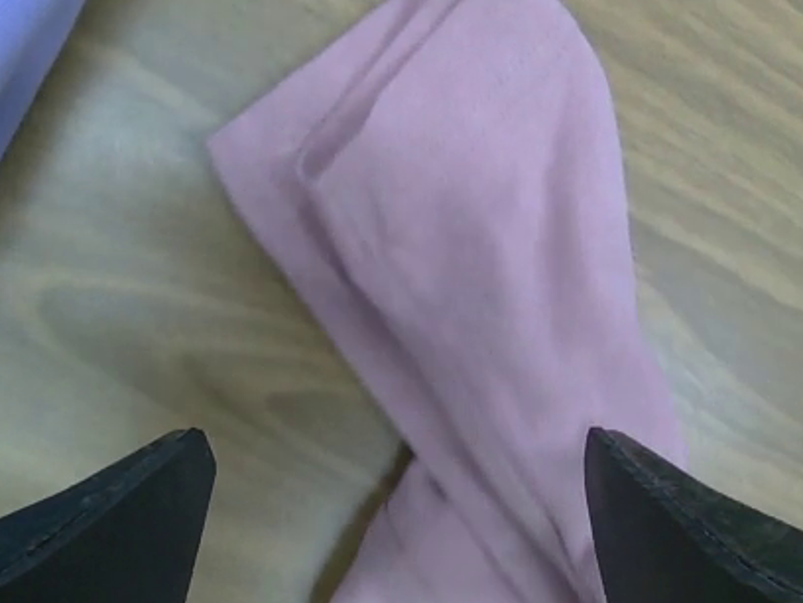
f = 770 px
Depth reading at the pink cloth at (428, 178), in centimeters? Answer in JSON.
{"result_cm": 18.0}
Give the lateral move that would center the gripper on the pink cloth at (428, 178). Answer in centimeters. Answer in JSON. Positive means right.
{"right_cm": 0.6}
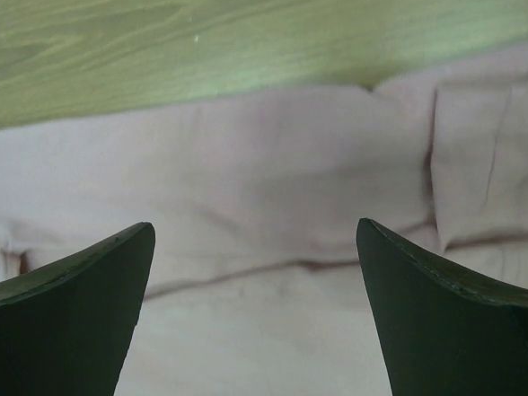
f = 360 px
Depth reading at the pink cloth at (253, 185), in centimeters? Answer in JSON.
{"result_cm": 22.0}
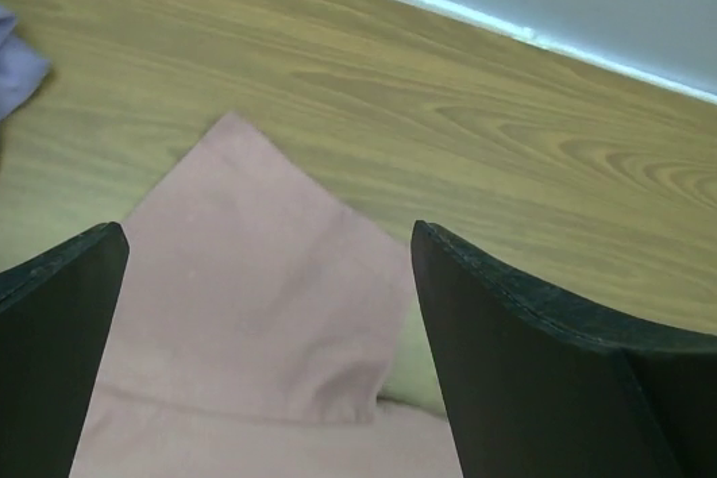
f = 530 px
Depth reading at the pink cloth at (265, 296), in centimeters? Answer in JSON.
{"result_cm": 32.0}
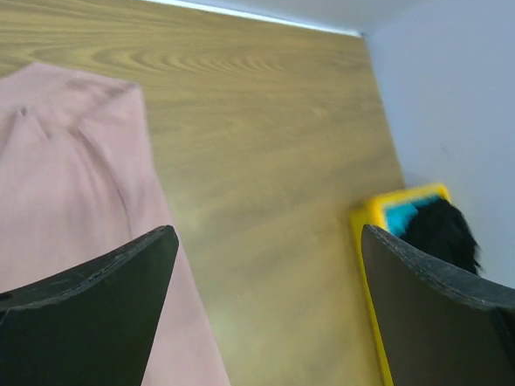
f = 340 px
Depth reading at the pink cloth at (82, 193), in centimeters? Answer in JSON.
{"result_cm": 29.3}
